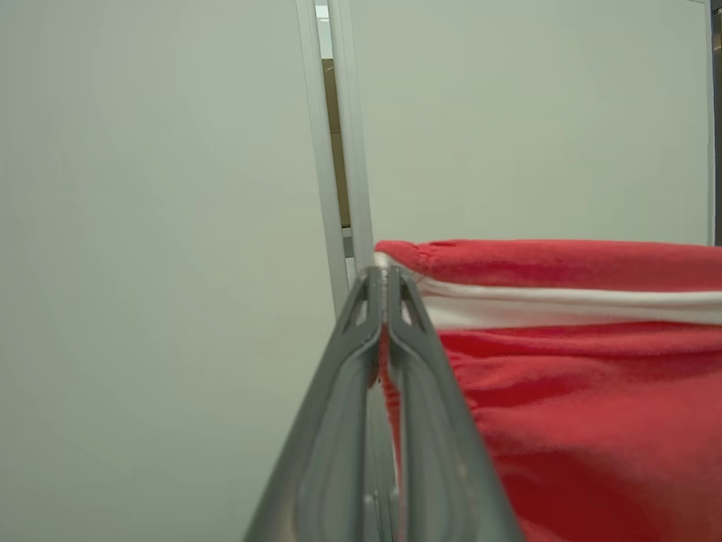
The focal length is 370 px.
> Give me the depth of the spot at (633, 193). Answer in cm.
Around 83.3 centimeters.
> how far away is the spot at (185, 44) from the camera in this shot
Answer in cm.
Around 55.7 centimeters.
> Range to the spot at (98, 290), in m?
Around 0.559 meters.
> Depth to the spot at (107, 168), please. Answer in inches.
Around 21.5 inches.
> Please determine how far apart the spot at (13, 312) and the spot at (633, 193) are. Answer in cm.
Around 121.4 centimeters.
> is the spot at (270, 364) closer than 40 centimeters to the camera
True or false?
False.
